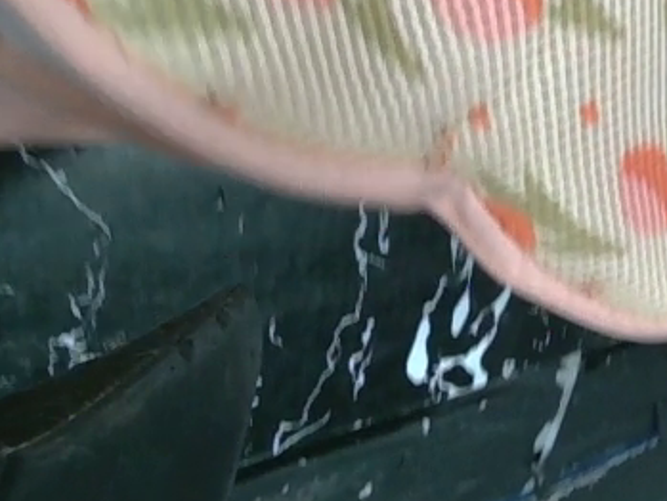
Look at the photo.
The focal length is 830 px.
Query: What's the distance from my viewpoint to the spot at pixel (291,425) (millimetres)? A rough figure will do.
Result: about 259 mm
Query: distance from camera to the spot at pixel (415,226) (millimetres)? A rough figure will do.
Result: about 246 mm
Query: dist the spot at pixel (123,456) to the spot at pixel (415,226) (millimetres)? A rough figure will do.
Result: about 156 mm
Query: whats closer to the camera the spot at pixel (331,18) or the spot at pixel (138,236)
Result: the spot at pixel (331,18)
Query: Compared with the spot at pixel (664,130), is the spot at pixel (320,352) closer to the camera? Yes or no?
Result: no
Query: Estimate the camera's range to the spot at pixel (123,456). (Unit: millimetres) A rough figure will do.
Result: about 101 mm
